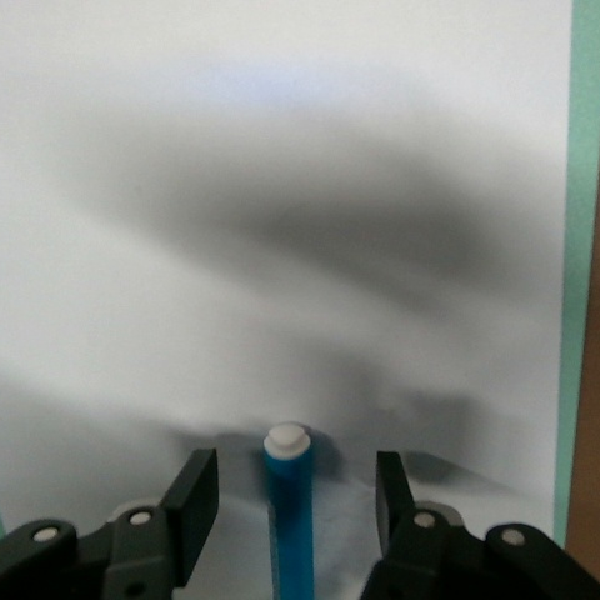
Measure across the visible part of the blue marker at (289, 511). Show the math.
Real size ≈ 1.4 cm
Edge pixels: (269, 513), (312, 510)
Size in the image = √((312 - 269)² + (513 - 510)²) = 43 px
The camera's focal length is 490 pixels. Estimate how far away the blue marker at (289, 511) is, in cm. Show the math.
Distance from the camera = focal length × real size / size in the image = 490 × 1.4 / 43 = 16.0 cm
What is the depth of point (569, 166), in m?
0.134
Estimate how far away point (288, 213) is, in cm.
14.5
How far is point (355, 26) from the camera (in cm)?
12.9
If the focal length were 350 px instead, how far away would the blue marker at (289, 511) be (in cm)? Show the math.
Distance from the camera = focal length × real size / size in the image = 350 × 1.4 / 43 = 11.4 cm
